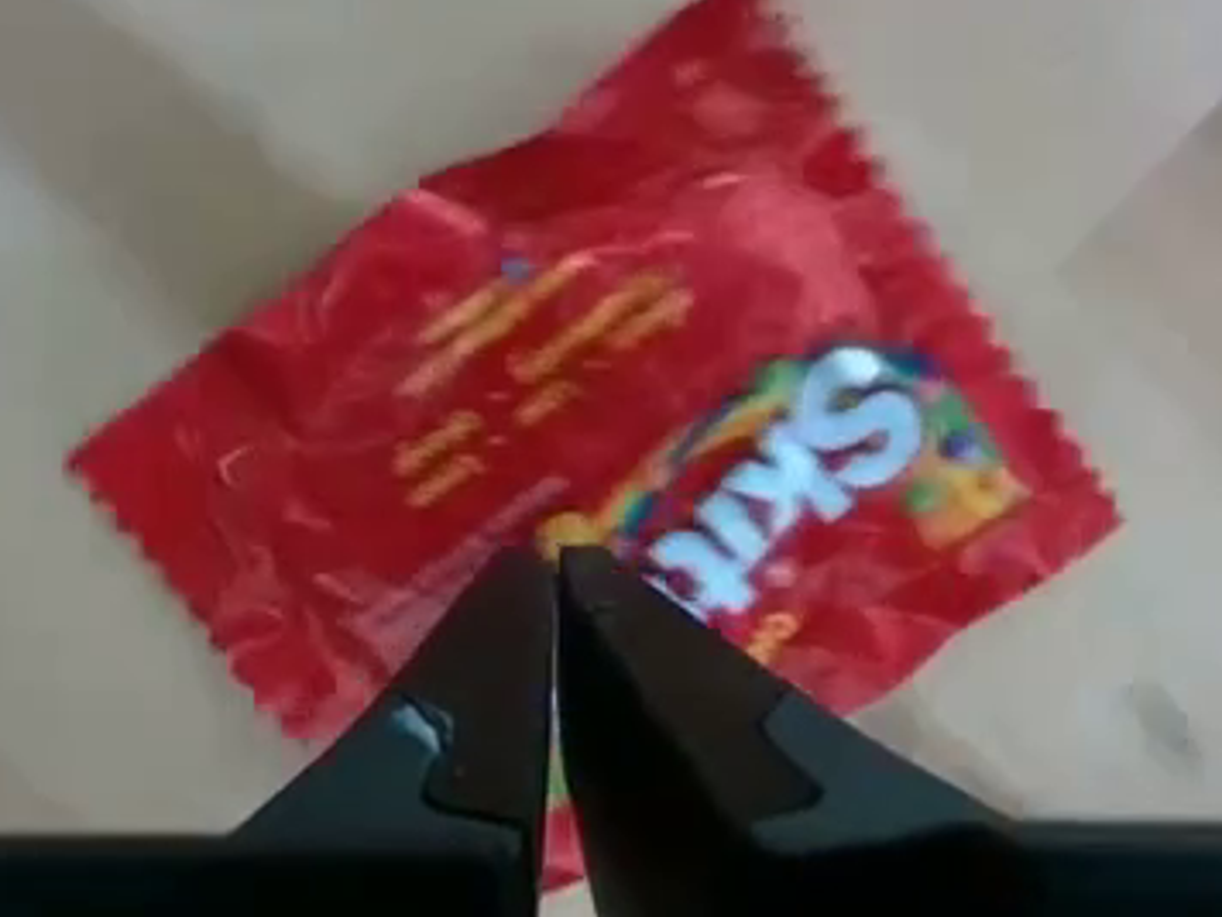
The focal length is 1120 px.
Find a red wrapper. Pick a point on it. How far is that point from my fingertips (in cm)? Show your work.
Where the fingertips would meet: pixel (580, 607), depth ≈ 10.9 cm
Red wrapper: pixel (636, 348), depth ≈ 11.1 cm
Ahead = object depth − fingertip depth = 11.1 − 10.9 = 0.2 cm
Right of the fingertips ≈ 0.6 cm
Down from the fingertips ≈ -2.5 cm
Distance = √(ahead² + right² + down²) = √(0.2² + 0.6² + (-2.5)²) = 2.6 cm
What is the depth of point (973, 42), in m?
0.113
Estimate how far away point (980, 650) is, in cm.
13.0
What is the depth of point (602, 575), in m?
0.097
